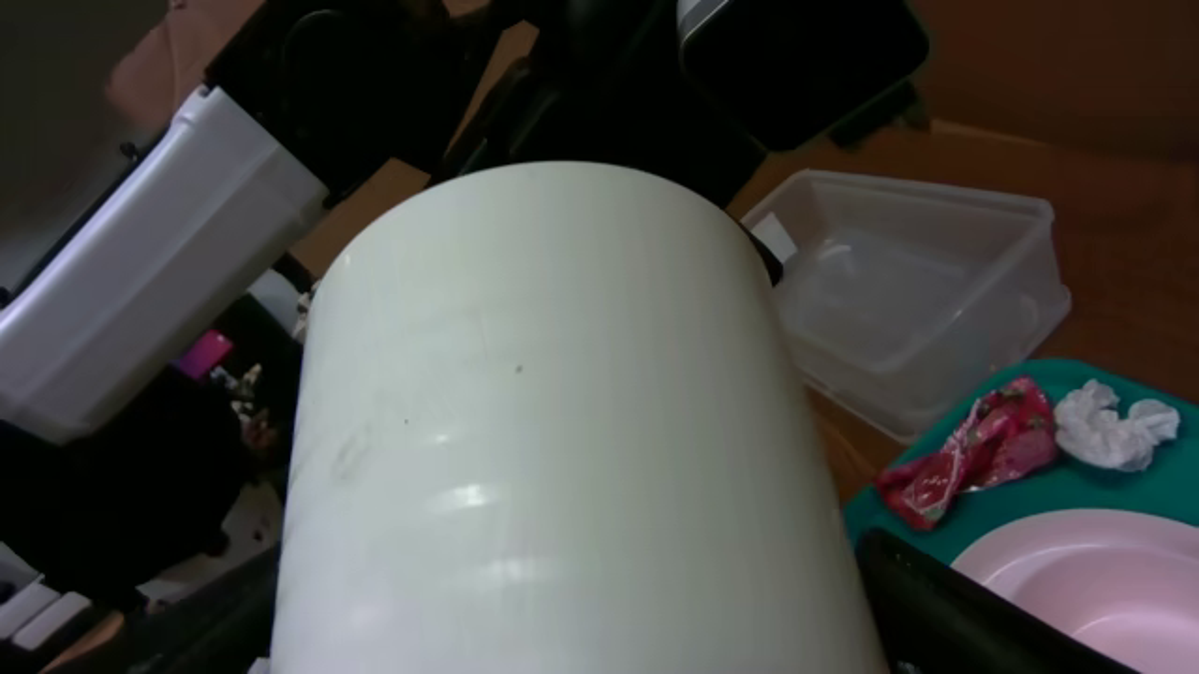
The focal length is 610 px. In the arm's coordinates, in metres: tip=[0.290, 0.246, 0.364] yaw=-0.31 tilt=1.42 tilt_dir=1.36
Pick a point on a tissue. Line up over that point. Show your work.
Tissue: at (1110, 440)
Going straight down, the gripper lands at: (592, 557)
Error right in the picture ≈ 0.156 m
Error up in the picture ≈ 0.211 m
Picture right, in the arm's axes = (cos(yaw), sin(yaw)) = (cos(-0.31), sin(-0.31)) = (0.952, -0.305)
Picture up, in the arm's axes = (-sin(yaw), cos(yaw)) = (0.305, 0.952)
Move = error right × picture right + error up × picture up = 0.156 × (0.952, -0.305) + 0.211 × (0.305, 0.952) = (0.213, 0.153) m
Target = tip + move = (0.290, 0.246) + (0.213, 0.153) = (0.503, 0.399) m
Length of the move = √(0.213² + 0.153²) = 0.262 m
Lined up before moving (within 0.02 m)? 0.262 ≥ 0.02, so no
